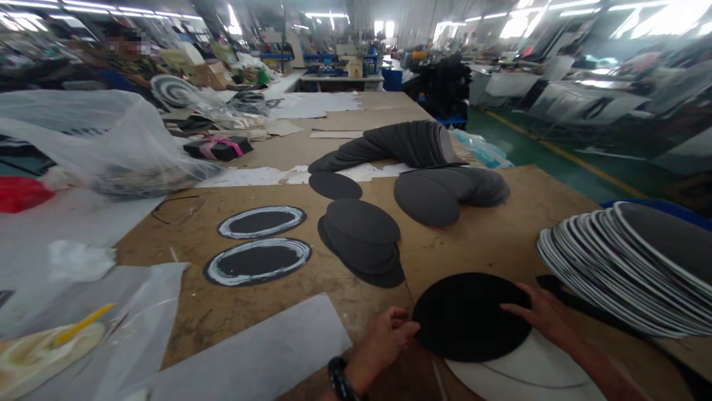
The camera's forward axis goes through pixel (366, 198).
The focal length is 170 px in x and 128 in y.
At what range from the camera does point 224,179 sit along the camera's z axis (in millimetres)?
666

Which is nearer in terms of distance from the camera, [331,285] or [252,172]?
[331,285]

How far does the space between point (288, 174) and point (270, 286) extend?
0.510 meters

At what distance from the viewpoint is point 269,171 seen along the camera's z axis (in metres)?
0.711

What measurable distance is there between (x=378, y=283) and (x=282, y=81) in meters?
2.600

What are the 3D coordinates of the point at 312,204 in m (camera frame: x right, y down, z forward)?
(-0.178, 0.026, 0.576)

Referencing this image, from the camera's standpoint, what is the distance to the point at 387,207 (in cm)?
55.3

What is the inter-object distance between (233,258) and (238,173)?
0.459 m

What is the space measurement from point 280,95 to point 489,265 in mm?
1979

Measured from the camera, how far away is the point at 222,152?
0.732 metres

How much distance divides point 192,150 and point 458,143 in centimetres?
120.9

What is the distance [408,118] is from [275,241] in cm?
124.3

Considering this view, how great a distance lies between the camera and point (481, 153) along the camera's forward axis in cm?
165.4

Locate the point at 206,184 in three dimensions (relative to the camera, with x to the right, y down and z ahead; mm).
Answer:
(-594, -66, 642)

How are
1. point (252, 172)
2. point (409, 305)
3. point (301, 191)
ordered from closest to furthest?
point (409, 305) < point (301, 191) < point (252, 172)

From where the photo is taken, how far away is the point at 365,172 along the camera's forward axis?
0.700m

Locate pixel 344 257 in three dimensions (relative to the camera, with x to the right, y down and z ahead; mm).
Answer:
(-53, 191, 424)

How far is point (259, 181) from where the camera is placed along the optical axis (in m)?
0.666

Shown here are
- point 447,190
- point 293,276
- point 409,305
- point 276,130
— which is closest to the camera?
point 409,305

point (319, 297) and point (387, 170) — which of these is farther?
point (387, 170)

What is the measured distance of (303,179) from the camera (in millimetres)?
673

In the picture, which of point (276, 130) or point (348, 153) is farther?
point (276, 130)

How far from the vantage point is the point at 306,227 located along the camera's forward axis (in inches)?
19.97
